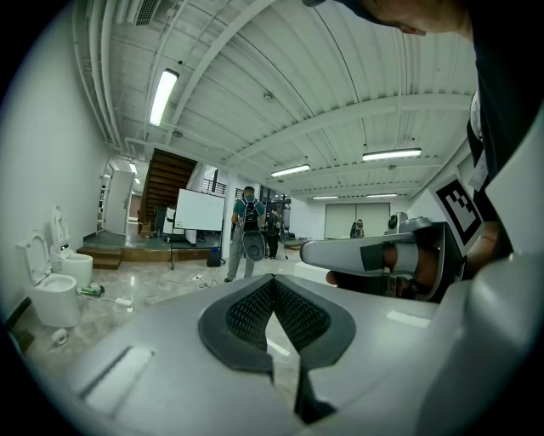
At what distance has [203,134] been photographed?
228.5 cm

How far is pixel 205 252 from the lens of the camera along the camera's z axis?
3.11 metres

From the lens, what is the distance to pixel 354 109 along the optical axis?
1328 mm

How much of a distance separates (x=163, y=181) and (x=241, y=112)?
3.33m

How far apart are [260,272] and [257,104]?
3.27 meters

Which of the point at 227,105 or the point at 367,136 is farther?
the point at 367,136

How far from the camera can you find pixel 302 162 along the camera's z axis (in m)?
3.38

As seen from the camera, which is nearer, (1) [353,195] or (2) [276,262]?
(2) [276,262]

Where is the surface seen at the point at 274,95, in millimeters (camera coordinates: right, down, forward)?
(2, -1679, 1427)

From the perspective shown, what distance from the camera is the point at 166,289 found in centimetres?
136.7

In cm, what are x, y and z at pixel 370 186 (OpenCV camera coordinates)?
(373.7, -105.8, 422.6)

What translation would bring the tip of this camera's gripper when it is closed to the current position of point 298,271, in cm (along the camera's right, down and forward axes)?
(35.3, 77.8, 163.9)

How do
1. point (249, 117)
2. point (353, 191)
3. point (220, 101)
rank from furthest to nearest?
point (353, 191) > point (249, 117) > point (220, 101)

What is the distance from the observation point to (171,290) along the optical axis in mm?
1393

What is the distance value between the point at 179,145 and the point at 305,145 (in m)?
3.05

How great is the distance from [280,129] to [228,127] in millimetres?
1009

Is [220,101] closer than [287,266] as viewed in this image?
Yes

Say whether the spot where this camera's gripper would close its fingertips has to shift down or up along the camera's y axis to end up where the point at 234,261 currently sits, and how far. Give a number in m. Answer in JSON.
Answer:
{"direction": "down", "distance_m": 0.729}

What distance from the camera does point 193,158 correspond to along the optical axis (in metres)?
2.91

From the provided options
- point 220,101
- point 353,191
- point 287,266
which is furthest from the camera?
point 353,191

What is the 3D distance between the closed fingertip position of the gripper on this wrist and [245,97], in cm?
226.5

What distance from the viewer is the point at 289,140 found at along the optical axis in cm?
246.7

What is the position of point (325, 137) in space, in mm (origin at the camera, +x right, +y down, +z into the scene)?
(1003, -1503, 2189)

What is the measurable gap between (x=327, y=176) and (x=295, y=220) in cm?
280.7

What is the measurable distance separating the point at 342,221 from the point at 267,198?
369.5cm

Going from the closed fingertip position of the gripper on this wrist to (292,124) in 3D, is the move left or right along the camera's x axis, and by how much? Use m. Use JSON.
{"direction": "right", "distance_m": 0.331}

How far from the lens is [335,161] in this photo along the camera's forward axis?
10.052 ft
